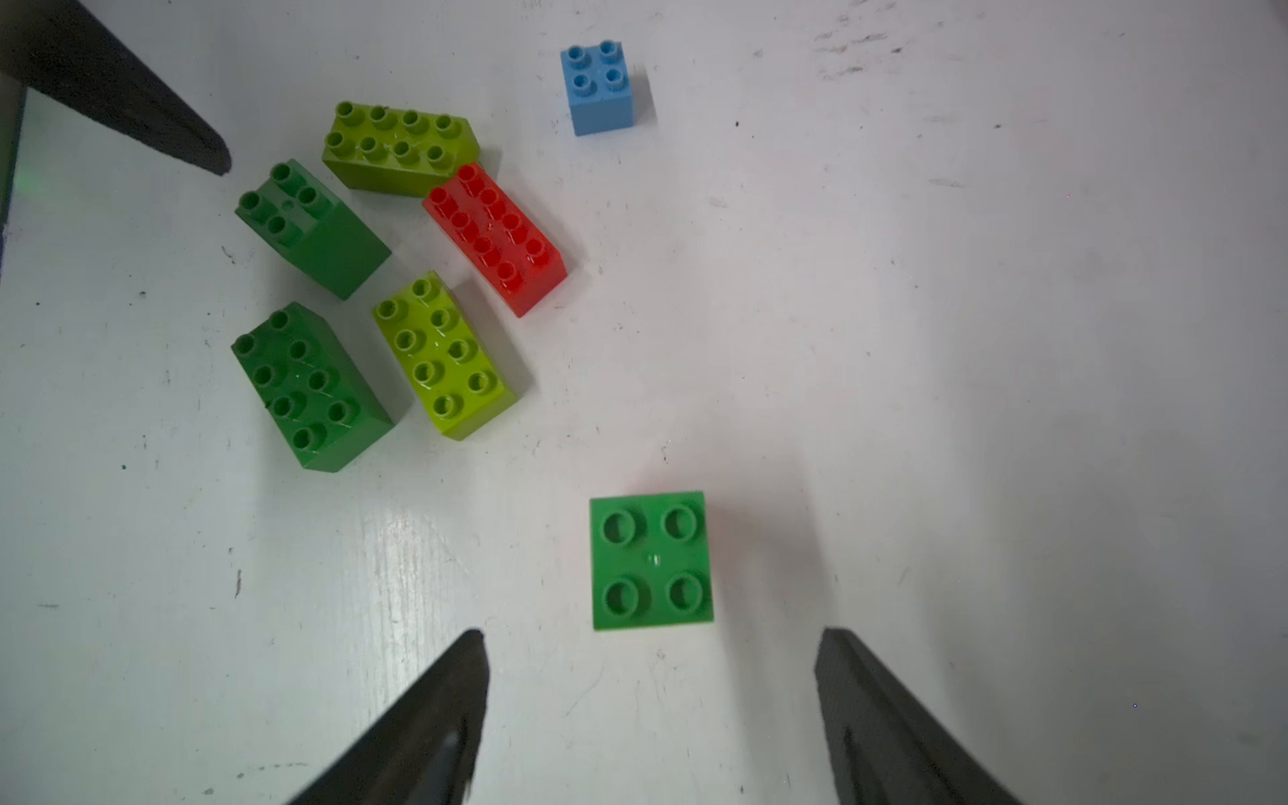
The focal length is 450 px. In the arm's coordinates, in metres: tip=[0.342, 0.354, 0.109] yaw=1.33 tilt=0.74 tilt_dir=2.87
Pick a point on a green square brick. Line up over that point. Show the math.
Green square brick: at (652, 561)
Where the gripper would land: (649, 634)
Offset right in the picture ≈ 0.001 m
Offset up in the picture ≈ 0.017 m
Picture right, in the arm's axes = (cos(yaw), sin(yaw)) = (cos(1.33), sin(1.33)) = (0.238, 0.971)
Picture up, in the arm's axes = (-sin(yaw), cos(yaw)) = (-0.971, 0.238)
Move = offset right × picture right + offset up × picture up = 0.001 × (0.238, 0.971) + 0.017 × (-0.971, 0.238) = (-0.016, 0.005) m
New position = tip + move = (0.342, 0.354) + (-0.016, 0.005) = (0.326, 0.359) m
Length of the move = √((-0.016)² + 0.005²) = 0.017 m
Lined up already (within 0.02 m)? 0.017 < 0.02, so yes
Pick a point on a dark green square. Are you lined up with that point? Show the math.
Dark green square: at (310, 226)
Where the gripper would land: (649, 634)
Offset right in the picture ≈ -0.142 m
Offset up in the picture ≈ 0.137 m
Picture right, in the arm's axes = (cos(yaw), sin(yaw)) = (cos(1.33), sin(1.33)) = (0.238, 0.971)
Picture up, in the arm's axes = (-sin(yaw), cos(yaw)) = (-0.971, 0.238)
Move = offset right × picture right + offset up × picture up = -0.142 × (0.238, 0.971) + 0.137 × (-0.971, 0.238) = (-0.167, -0.105) m
New position = tip + move = (0.342, 0.354) + (-0.167, -0.105) = (0.175, 0.249) m
Length of the move = √((-0.167)² + (-0.105)²) = 0.197 m
Lined up (within 0.02 m)? 0.197 ≥ 0.02, so no
